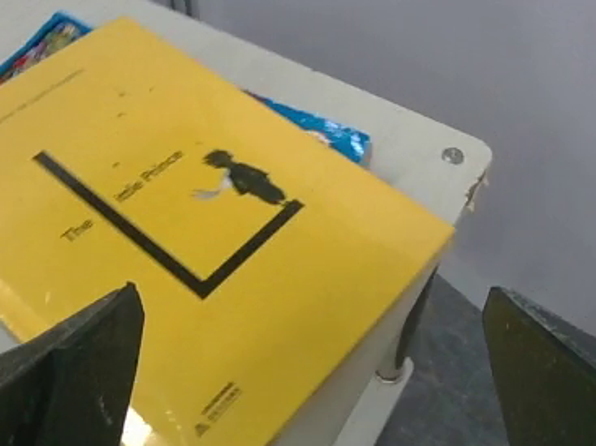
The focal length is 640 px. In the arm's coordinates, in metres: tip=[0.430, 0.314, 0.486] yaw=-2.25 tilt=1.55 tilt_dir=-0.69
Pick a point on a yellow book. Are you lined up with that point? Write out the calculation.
Yellow book: pixel (120, 166)
Where the gripper would land if lowered vertically: (295, 438)
Offset right in the image ≈ -0.079 m
Offset up in the image ≈ 0.117 m
Image right, in the arm's axes = (cos(yaw), sin(yaw)) = (cos(-2.25), sin(-2.25)) = (-0.628, -0.778)
Image up, in the arm's axes = (-sin(yaw), cos(yaw)) = (0.778, -0.628)
Move = offset right · image right + offset up · image up = -0.079 · (-0.628, -0.778) + 0.117 · (0.778, -0.628) = (0.141, -0.012) m
Target = tip + move = (0.430, 0.314) + (0.141, -0.012) = (0.571, 0.302) m
Length of the move = √(0.141² + (-0.012)²) = 0.142 m
Lined up (within 0.02 m)? 0.142 ≥ 0.02, so no
